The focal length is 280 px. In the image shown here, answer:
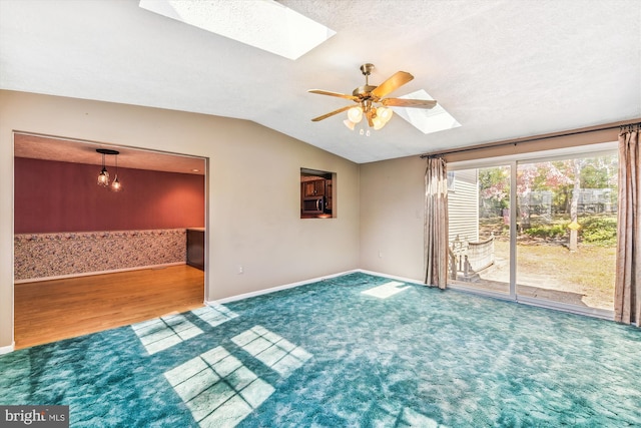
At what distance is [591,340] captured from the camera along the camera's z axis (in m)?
2.98

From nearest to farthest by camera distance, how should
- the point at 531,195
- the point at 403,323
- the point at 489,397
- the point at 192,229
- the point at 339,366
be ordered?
1. the point at 489,397
2. the point at 339,366
3. the point at 403,323
4. the point at 531,195
5. the point at 192,229

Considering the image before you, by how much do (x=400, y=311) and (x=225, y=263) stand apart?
269 centimetres

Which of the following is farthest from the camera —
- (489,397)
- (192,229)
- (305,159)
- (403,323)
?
(192,229)

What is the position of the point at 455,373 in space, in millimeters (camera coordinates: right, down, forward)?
(1157, 1368, 2375)

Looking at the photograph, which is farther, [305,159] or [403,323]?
[305,159]

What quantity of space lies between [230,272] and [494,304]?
13.3 feet

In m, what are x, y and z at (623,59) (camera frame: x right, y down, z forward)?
(2.60, -1.33, 2.38)

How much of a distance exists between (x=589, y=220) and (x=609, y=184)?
51cm

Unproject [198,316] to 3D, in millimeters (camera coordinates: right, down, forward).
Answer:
(-1627, 1366, 3697)

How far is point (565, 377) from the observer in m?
2.31

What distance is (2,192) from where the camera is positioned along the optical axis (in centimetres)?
272

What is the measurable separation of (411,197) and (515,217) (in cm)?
172

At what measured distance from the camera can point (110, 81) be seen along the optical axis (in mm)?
2812

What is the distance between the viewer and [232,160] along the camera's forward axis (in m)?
4.40

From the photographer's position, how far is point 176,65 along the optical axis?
2641 millimetres

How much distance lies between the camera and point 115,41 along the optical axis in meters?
2.20

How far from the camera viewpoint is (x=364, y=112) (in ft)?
8.48

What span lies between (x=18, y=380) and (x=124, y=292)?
272 cm

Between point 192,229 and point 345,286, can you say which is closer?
point 345,286

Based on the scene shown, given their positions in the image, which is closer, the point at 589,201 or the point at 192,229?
the point at 589,201

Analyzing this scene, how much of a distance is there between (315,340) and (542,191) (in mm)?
4014

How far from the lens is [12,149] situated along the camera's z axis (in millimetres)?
2795
